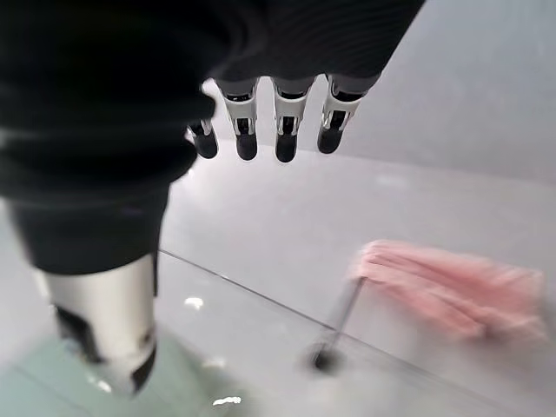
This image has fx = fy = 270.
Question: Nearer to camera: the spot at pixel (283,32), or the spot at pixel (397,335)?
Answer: spot at pixel (283,32)

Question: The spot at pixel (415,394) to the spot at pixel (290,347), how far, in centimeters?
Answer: 27.3

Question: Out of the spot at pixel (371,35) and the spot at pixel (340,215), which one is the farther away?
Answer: spot at pixel (340,215)

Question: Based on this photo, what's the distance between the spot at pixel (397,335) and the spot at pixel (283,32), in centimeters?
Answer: 75.1

